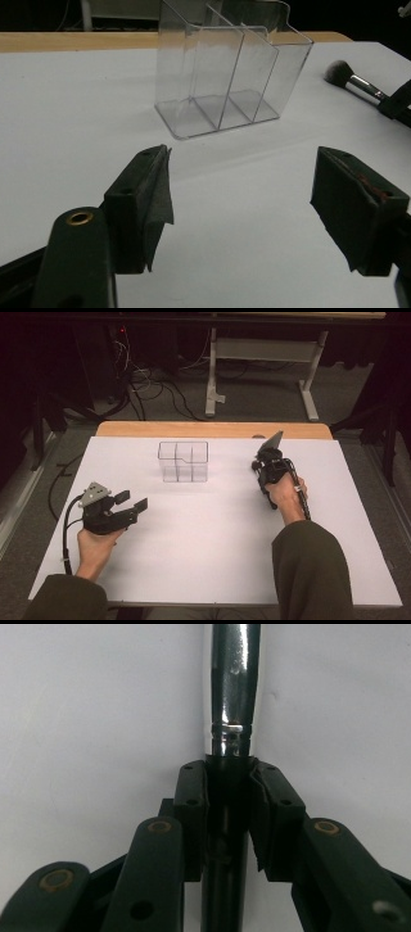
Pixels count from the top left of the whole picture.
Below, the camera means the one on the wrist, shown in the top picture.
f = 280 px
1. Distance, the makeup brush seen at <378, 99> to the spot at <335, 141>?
12.6cm
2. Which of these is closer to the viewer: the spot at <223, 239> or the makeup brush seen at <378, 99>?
the spot at <223, 239>
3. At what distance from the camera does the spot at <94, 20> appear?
156.6cm
